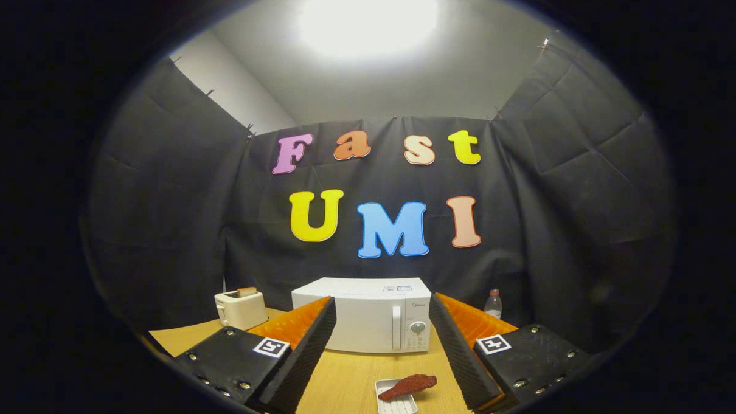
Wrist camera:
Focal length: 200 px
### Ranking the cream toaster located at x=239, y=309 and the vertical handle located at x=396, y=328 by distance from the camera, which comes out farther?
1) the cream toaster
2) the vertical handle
1

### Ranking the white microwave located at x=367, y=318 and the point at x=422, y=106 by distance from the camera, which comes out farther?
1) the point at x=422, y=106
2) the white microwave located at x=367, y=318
1

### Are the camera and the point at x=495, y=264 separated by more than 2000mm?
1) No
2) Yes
1

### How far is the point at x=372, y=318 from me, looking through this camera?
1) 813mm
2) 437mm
2

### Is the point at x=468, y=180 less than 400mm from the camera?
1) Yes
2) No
2

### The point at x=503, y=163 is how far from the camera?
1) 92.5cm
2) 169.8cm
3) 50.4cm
1

